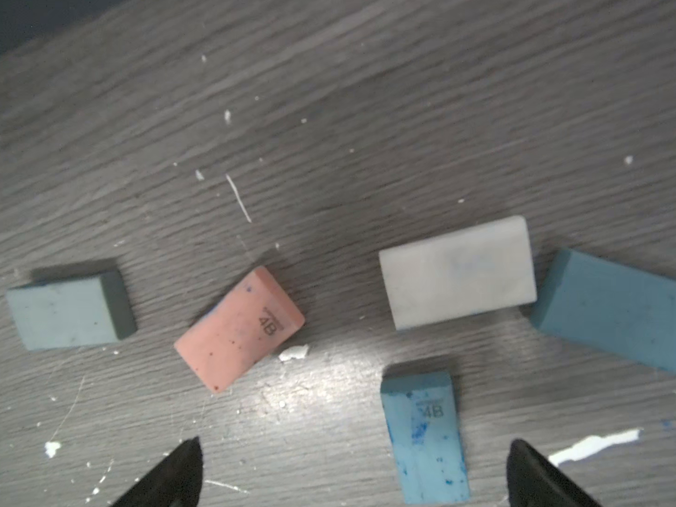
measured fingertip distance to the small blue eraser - 2.8 centimeters.
